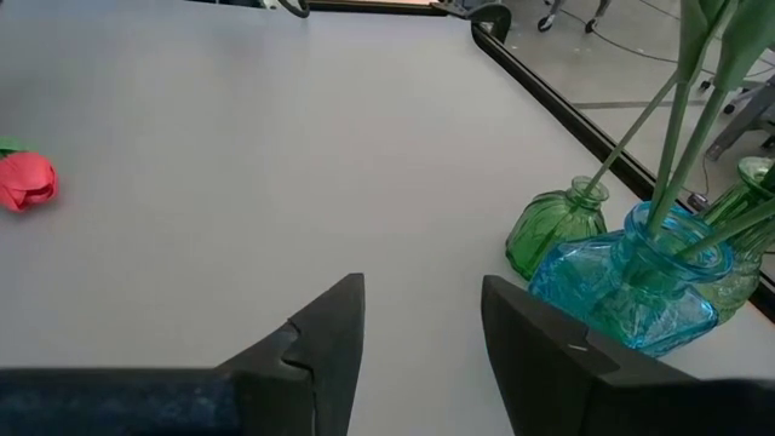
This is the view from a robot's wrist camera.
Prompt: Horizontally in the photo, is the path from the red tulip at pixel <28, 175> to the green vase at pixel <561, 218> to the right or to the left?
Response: right

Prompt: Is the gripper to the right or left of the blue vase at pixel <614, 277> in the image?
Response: left

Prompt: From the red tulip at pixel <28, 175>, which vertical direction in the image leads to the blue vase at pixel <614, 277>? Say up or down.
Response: down

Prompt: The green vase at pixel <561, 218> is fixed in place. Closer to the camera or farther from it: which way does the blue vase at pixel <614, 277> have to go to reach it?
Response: farther

